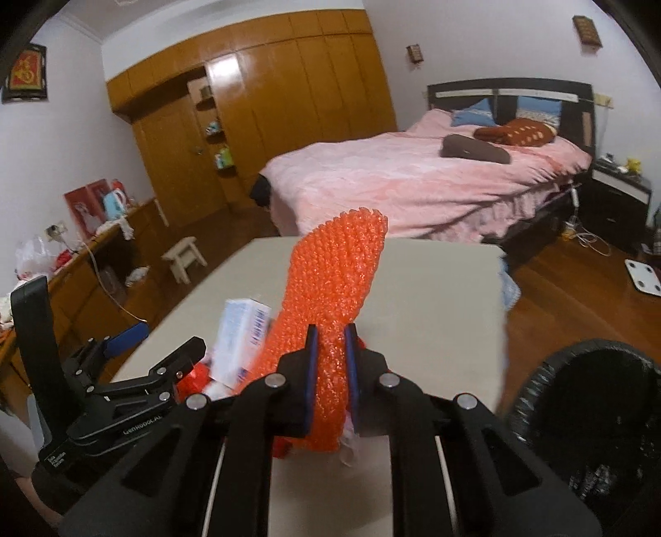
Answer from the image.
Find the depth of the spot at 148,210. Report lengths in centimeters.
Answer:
172.3 cm
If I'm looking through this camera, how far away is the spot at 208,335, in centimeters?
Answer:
37.0 cm
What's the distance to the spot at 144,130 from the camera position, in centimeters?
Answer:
240.5 cm
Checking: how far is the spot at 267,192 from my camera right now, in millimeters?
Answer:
1736 mm
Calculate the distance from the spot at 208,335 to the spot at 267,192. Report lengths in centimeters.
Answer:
154.5 cm
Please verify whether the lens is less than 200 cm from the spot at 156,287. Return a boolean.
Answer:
true
